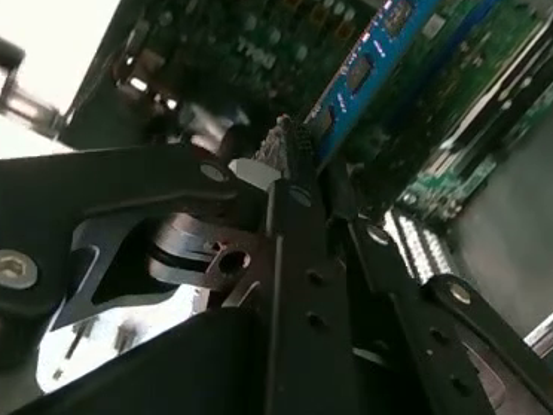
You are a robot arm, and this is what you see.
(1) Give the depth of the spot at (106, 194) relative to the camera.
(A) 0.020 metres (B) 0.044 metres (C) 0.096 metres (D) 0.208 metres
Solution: C
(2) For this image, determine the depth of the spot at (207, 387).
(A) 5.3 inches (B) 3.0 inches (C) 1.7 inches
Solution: B
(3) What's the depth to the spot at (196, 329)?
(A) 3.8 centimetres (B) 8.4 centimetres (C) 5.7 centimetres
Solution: B
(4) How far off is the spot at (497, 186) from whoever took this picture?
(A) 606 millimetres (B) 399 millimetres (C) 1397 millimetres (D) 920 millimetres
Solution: B
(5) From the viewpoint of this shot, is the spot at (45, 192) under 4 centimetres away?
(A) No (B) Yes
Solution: A
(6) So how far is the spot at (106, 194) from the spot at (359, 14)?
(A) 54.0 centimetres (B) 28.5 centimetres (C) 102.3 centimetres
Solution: B
